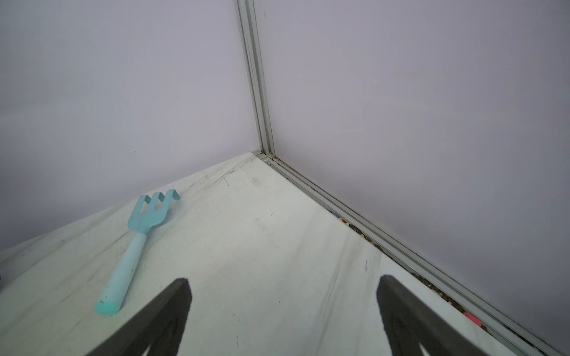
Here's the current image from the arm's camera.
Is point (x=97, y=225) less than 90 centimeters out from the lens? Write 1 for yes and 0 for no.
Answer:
1
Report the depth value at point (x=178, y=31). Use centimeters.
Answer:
40.1
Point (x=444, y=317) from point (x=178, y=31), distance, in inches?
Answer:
23.0
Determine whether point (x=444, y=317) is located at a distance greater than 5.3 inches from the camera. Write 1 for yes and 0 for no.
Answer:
1
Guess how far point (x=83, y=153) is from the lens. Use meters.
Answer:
0.381
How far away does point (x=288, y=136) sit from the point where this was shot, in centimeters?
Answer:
48.7
